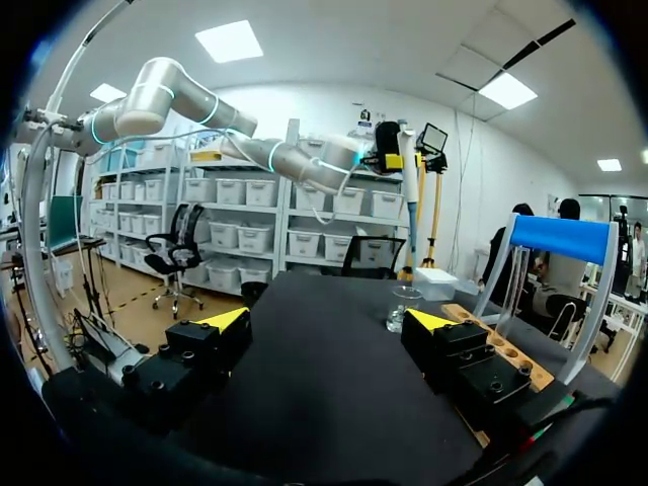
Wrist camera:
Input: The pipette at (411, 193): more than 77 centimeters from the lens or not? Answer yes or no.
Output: no
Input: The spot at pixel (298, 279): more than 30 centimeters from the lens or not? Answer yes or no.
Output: yes
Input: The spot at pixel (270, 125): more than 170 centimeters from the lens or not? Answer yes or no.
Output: yes
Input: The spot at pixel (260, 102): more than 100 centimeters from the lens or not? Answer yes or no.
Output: yes
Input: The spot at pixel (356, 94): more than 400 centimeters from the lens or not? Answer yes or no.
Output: no
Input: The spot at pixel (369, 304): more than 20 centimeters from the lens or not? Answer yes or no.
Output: yes
